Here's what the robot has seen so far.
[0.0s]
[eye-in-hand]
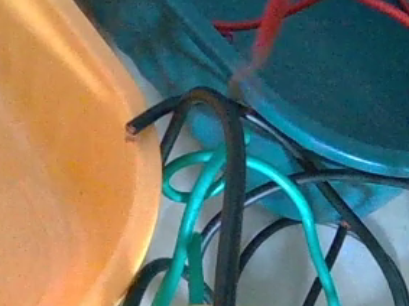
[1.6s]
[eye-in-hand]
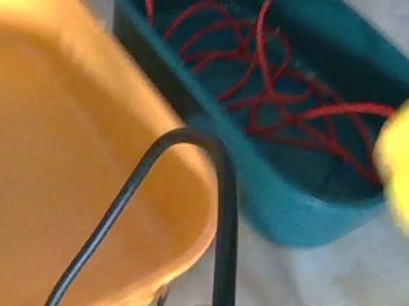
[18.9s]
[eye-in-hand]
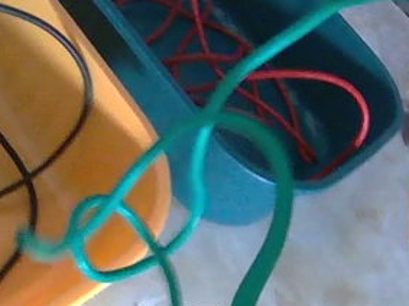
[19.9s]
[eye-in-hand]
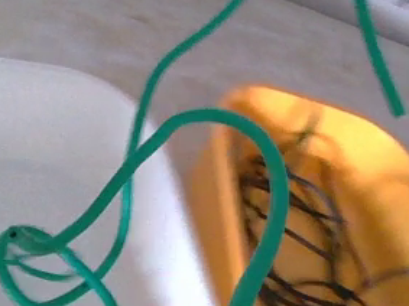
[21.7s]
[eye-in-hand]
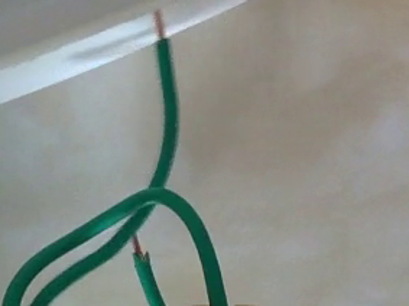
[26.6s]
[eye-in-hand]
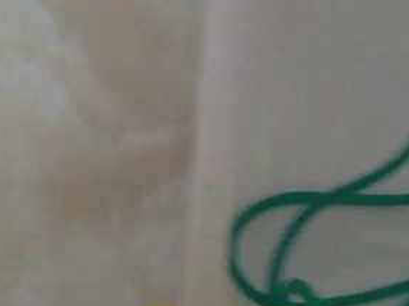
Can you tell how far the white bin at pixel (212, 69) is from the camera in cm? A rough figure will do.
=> Its depth is about 16 cm.
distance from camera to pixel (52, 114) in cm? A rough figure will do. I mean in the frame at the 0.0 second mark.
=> Pixel (52, 114) sits about 17 cm away.
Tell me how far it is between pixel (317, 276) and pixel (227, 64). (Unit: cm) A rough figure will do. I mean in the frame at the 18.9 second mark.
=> It's about 15 cm.
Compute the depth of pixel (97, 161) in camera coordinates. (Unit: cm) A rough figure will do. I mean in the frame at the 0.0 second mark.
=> About 16 cm from the camera.
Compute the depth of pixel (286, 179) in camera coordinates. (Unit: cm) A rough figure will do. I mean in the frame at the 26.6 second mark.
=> It's 15 cm away.
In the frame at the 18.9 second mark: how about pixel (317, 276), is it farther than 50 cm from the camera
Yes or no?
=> No.
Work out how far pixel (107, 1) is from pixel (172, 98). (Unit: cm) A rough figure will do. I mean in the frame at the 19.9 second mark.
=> My estimate is 10 cm.
